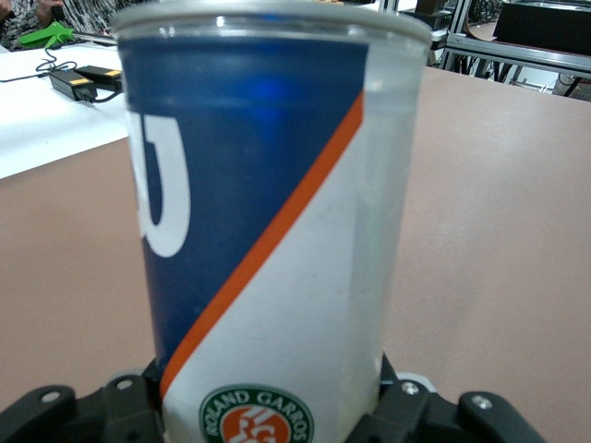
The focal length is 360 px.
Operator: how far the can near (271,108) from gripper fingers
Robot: Around 128 millimetres.
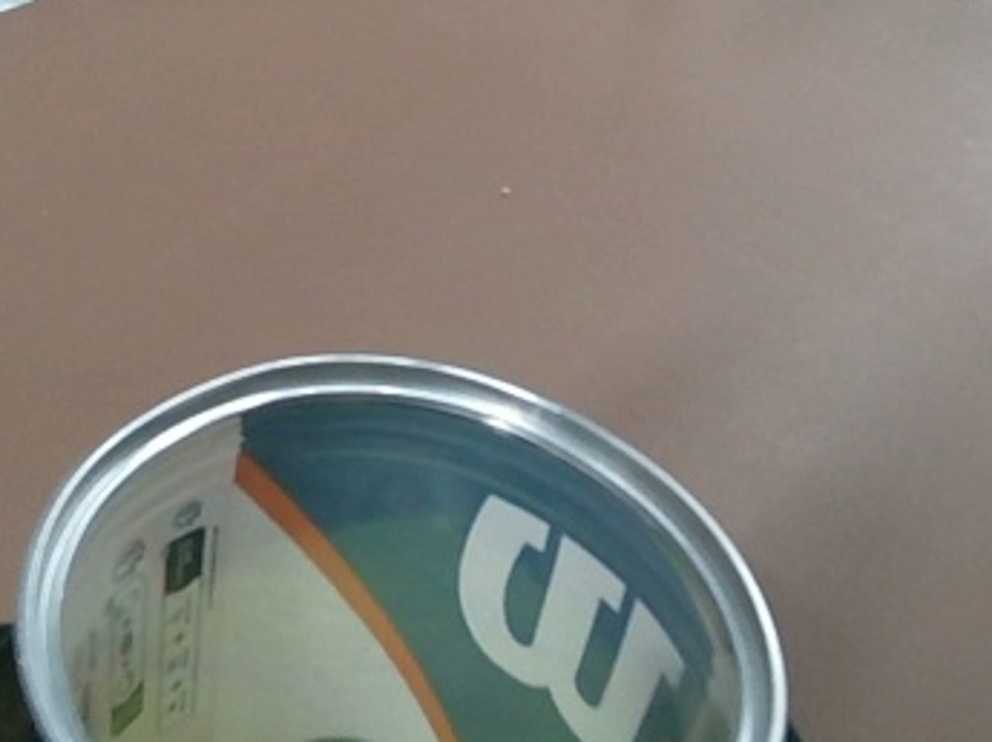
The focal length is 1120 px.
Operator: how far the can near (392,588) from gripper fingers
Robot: Around 17 millimetres.
